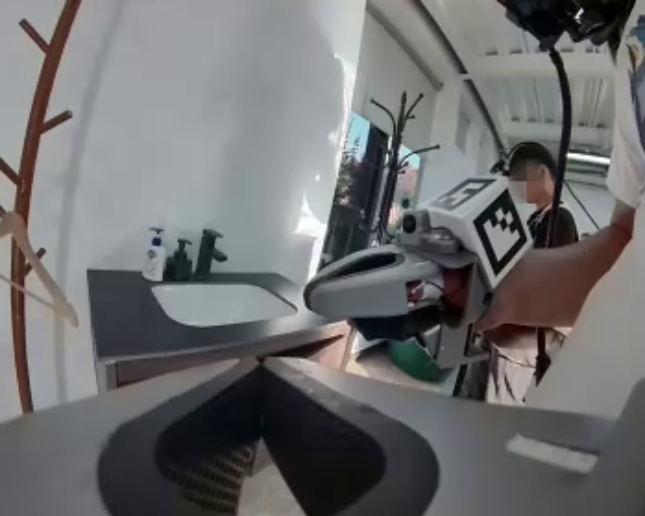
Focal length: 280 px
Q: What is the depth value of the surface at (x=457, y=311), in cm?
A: 23.3
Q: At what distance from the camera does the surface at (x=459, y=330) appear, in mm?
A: 239
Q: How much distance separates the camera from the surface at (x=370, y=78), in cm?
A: 175.9
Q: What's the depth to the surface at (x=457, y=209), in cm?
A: 21.7
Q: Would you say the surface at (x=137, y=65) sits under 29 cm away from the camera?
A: No
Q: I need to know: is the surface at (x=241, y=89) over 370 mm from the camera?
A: Yes
